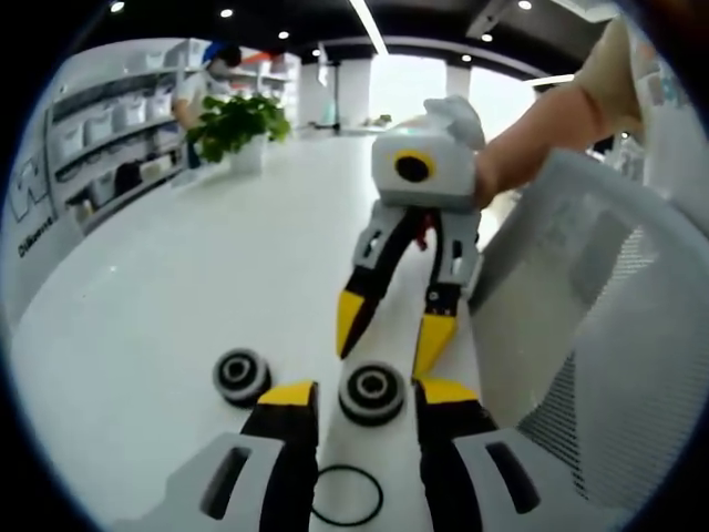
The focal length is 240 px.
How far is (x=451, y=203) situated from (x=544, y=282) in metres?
2.230

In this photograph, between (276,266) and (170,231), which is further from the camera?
(170,231)

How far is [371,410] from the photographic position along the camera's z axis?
4.78 inches

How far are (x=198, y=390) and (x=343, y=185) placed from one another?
483 mm

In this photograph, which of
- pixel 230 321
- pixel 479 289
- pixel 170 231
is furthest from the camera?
pixel 170 231

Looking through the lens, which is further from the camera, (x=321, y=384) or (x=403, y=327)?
(x=403, y=327)

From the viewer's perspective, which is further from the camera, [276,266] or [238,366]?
[276,266]

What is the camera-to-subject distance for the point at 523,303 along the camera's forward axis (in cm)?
149.1

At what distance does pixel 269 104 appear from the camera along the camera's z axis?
56.2 centimetres

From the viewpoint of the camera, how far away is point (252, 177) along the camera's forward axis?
61.9 cm

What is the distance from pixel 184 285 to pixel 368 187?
1.337 feet

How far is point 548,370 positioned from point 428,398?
1574 mm

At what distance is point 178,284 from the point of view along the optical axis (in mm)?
230

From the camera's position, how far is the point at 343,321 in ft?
0.539

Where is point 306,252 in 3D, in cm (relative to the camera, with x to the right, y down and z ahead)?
(-6.9, -2.5, 28.6)

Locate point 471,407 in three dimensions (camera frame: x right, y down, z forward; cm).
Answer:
(4.3, 5.3, 7.5)

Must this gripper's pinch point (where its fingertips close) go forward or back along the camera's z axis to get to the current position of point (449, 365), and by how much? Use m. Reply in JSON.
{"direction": "forward", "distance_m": 0.049}

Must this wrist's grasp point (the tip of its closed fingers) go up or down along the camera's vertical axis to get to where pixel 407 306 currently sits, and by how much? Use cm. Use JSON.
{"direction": "up", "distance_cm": 2.7}

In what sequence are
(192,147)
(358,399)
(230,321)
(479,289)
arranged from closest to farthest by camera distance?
(358,399)
(230,321)
(479,289)
(192,147)

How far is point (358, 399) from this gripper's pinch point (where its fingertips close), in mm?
21

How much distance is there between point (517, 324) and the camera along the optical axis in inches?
52.61

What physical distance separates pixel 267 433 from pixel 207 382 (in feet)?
0.390

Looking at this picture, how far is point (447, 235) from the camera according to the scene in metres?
0.158

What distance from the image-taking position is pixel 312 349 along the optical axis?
175 millimetres

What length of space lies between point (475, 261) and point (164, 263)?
396mm

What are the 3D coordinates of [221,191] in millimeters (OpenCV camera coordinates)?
(-385, -221, 535)

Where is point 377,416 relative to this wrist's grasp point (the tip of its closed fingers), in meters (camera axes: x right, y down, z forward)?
(0.005, 0.026, 0.004)
